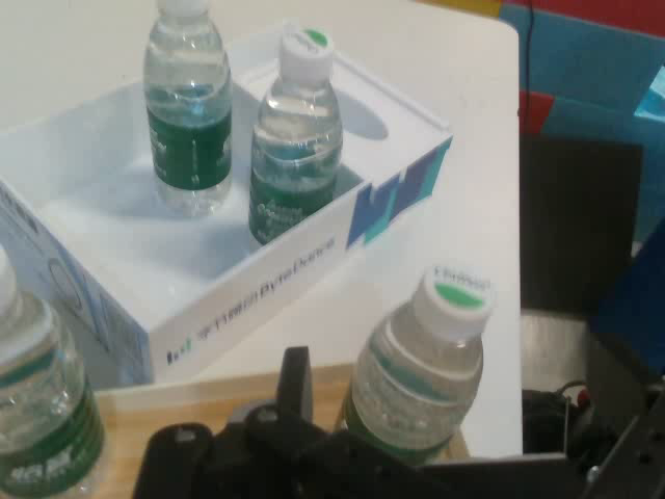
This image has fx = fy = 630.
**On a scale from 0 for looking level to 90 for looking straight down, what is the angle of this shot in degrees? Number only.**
48

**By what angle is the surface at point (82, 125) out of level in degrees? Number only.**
87

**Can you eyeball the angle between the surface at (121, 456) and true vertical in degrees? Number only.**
89

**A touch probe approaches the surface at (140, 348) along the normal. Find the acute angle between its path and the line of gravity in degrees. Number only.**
89

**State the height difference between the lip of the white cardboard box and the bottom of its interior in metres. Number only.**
0.076

